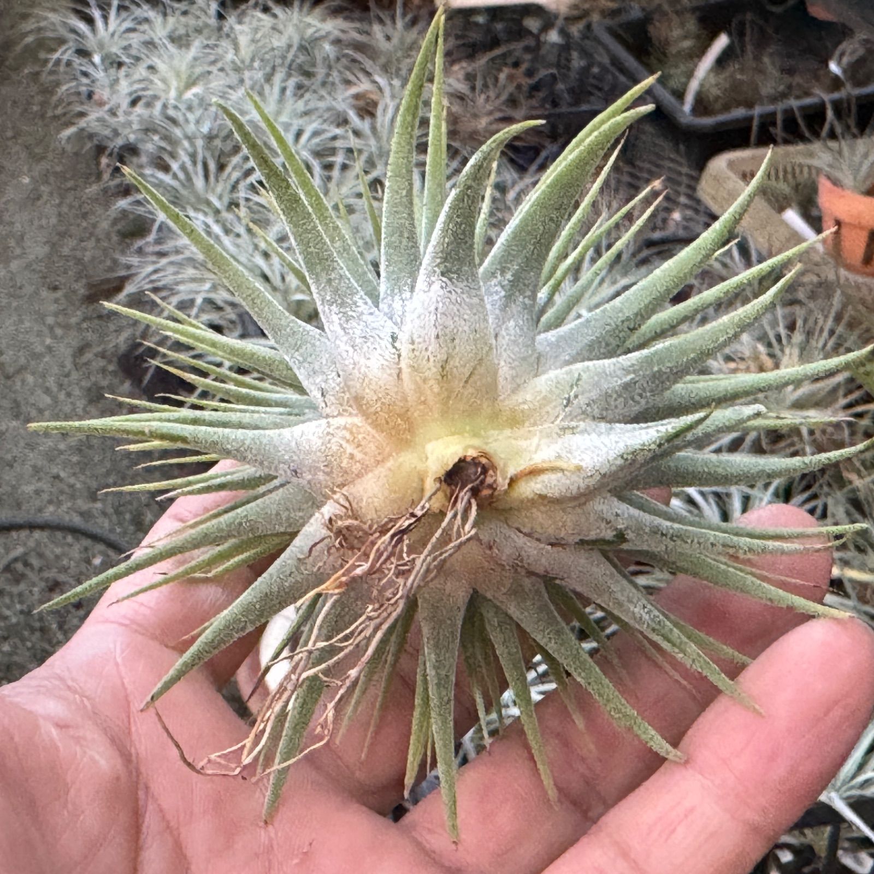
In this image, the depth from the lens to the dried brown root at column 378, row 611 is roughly 20.7 cm.
